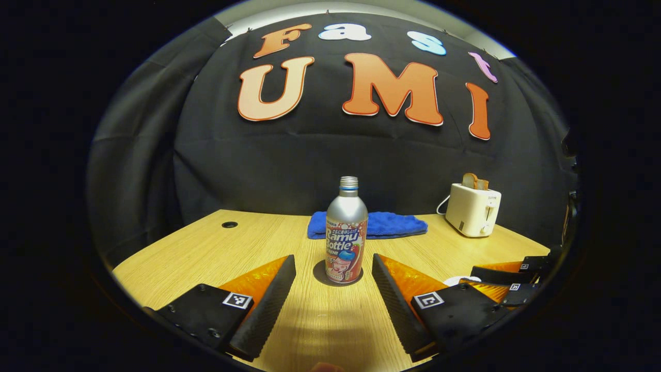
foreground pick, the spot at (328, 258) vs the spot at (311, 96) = spot at (328, 258)
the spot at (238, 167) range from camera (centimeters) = 48.7
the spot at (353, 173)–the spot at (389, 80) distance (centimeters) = 38.2
